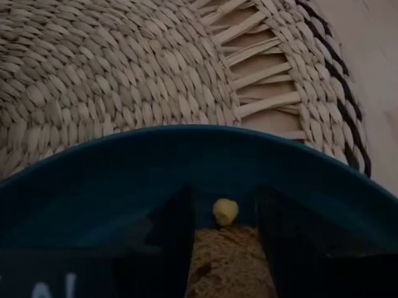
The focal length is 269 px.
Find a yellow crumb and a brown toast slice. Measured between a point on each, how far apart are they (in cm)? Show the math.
Yellow crumb: at (225, 210), depth ~ 10.0 cm
Brown toast slice: at (224, 266), depth ~ 9.6 cm
Difference in the image plane ~ 1.9 cm
Depth difference = 10.0 - 9.6 = 0.4 cm
Total distance = sqrt(difference in the image plane**2 + depth difference**2) = sqrt(1.9**2 + 0.4**2) = 1.9 cm
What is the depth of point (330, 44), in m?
0.147
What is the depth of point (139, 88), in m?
0.131
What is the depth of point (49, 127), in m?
0.122
